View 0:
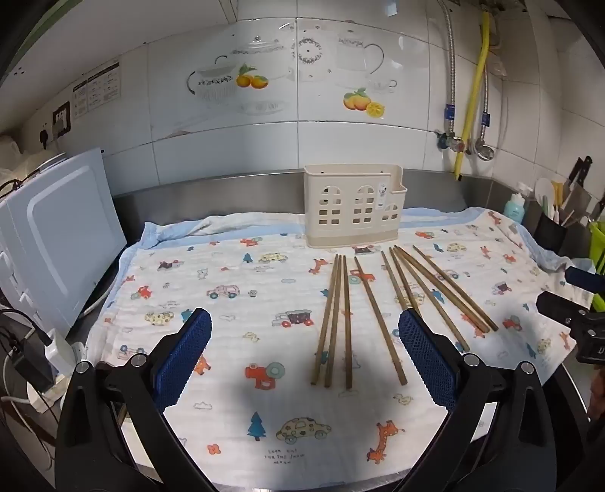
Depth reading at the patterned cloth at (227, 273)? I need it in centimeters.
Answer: 37.5
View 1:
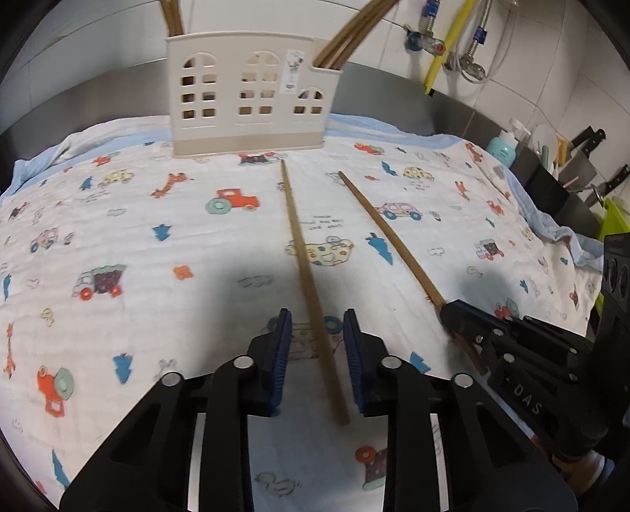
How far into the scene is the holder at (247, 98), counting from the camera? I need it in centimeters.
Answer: 20.6
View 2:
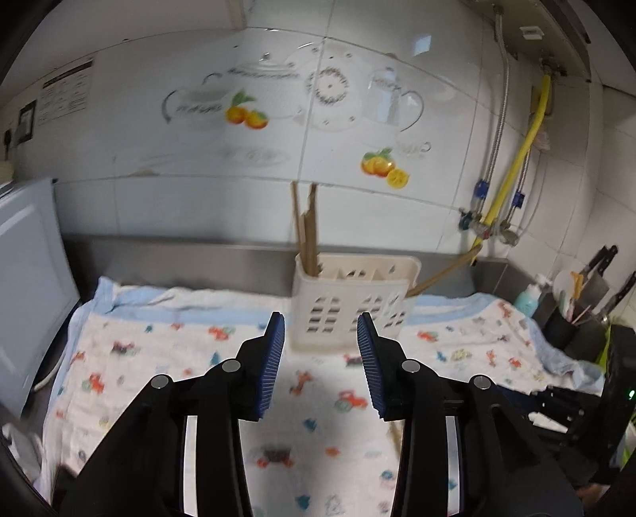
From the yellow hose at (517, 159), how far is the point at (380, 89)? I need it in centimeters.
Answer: 34.1
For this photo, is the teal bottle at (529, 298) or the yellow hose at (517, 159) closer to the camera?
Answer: yellow hose
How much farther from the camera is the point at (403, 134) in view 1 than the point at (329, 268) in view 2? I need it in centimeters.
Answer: 7.0
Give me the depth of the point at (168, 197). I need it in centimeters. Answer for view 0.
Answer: 45.6
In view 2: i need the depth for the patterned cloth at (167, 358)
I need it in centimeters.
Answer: 28.2
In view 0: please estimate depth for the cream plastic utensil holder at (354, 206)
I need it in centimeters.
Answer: 39.8
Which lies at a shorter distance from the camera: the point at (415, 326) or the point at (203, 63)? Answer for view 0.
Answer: point at (415, 326)
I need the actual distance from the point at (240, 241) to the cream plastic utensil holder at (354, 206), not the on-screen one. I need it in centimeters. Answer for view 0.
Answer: 23.1
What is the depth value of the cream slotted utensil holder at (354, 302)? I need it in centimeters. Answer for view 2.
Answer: 31.7
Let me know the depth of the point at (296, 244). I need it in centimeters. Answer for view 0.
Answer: 44.8
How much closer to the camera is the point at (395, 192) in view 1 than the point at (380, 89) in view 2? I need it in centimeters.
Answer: 6.5
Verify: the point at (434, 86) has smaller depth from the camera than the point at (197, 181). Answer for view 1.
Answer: No.
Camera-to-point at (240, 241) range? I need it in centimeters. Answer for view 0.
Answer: 45.7
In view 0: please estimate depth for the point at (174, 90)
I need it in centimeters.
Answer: 35.5
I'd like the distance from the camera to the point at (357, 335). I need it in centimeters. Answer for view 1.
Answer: 9.4
